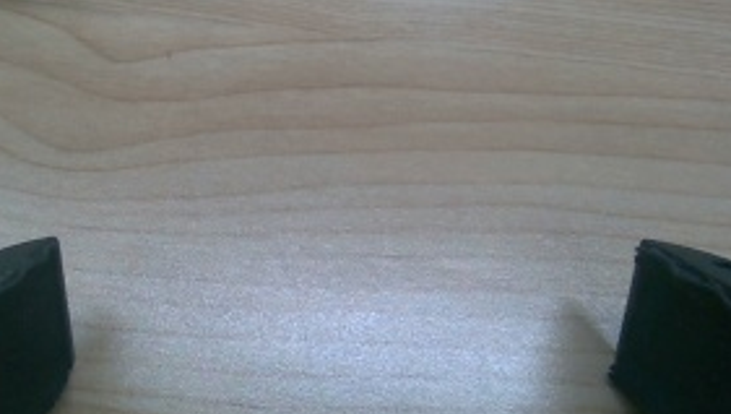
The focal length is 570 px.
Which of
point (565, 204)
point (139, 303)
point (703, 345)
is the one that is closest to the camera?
point (703, 345)

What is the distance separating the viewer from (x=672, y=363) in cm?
8.0

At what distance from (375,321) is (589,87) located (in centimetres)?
7.4

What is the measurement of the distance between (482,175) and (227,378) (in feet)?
0.211

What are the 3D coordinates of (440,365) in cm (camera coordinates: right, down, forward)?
(1.3, 2.8, 10.0)

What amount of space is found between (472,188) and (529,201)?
0.011 m

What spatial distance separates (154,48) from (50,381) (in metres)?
0.080

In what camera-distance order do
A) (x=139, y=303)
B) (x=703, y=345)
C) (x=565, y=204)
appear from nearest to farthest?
(x=703, y=345), (x=139, y=303), (x=565, y=204)

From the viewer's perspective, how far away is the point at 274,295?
0.334 feet

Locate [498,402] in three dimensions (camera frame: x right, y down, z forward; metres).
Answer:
(0.022, 0.033, 0.098)

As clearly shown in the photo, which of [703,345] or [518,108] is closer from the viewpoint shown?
[703,345]

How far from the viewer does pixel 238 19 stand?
0.436 feet

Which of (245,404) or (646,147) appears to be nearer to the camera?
(245,404)

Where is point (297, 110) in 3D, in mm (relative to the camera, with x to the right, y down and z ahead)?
(-15, -21, 122)

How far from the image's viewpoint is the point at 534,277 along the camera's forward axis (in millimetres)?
110

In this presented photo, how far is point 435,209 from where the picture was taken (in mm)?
114

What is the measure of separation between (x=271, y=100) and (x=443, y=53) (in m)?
0.041

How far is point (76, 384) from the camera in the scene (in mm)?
90

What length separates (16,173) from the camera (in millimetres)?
107

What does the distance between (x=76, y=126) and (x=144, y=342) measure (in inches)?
1.99

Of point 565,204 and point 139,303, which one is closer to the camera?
point 139,303

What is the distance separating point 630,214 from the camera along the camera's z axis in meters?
0.119

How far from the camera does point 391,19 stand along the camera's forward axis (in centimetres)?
13.8
